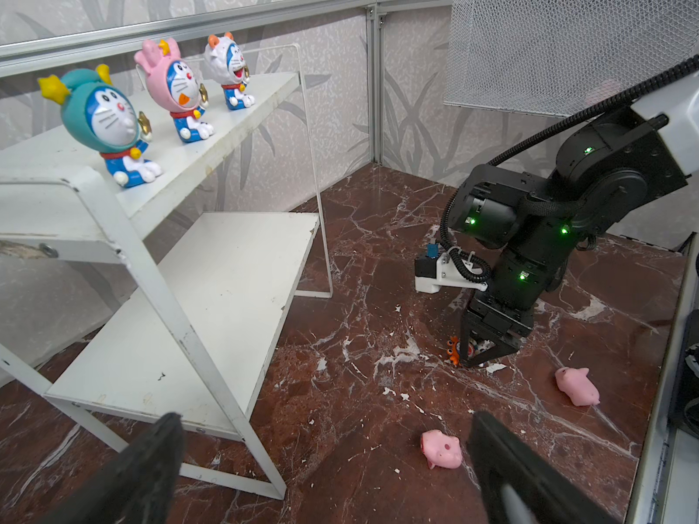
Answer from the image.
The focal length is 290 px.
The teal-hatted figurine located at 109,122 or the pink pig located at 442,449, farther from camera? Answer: pink pig
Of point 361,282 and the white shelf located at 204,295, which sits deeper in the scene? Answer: point 361,282
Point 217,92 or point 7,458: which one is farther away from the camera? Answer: point 7,458
